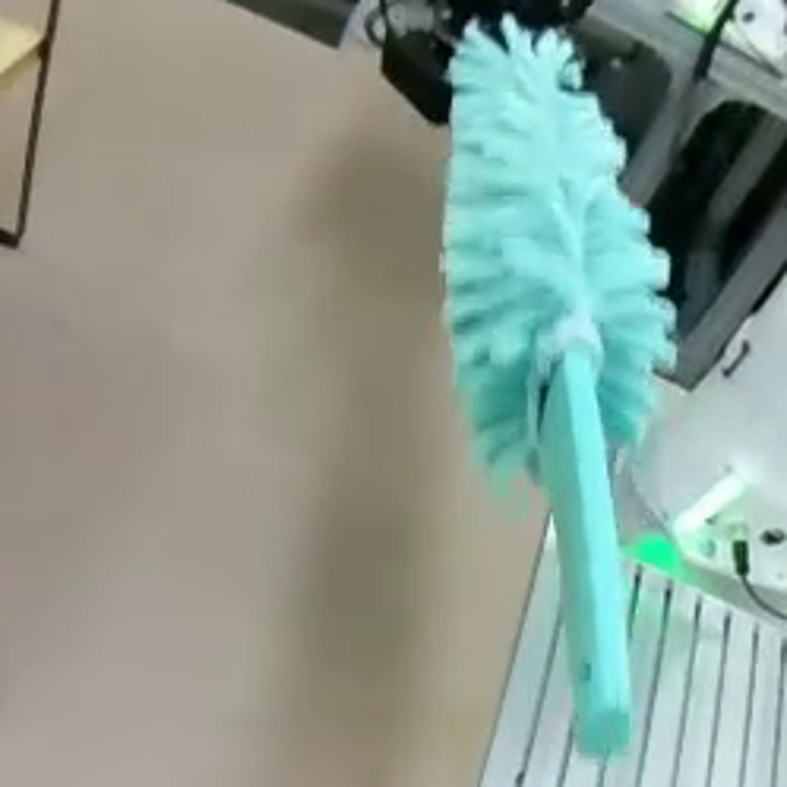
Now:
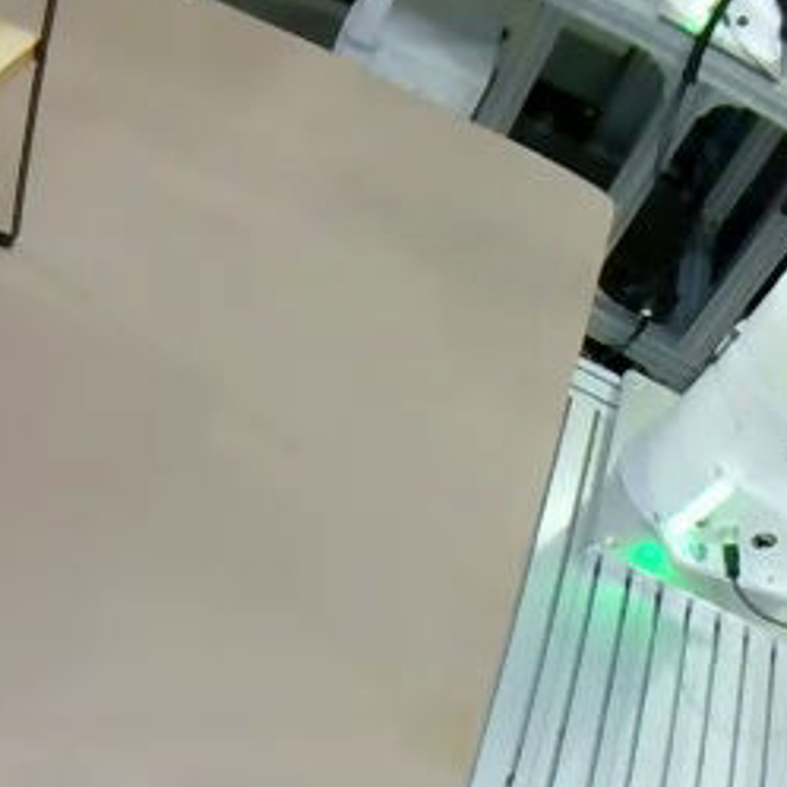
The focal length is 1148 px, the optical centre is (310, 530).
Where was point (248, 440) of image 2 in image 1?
[255, 439]
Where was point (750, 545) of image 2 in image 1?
[759, 541]
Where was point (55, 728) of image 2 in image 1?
[62, 728]
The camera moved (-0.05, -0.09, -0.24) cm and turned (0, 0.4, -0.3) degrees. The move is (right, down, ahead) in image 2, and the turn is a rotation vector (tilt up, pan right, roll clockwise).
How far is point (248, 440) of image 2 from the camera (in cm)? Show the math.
In image 1: (255, 439)
Lens distortion: small
Corrected for the turn = (255, 439) rotated by (0, -0.4, 0.3) degrees = (247, 439)
Disparity in x = 247 - 248 = -1 px, too small to triangulate
Depth: about 70.2 cm
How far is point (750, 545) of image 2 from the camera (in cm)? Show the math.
In image 1: (759, 541)
Lens distortion: too large to triangulate
Depth: about 94.1 cm
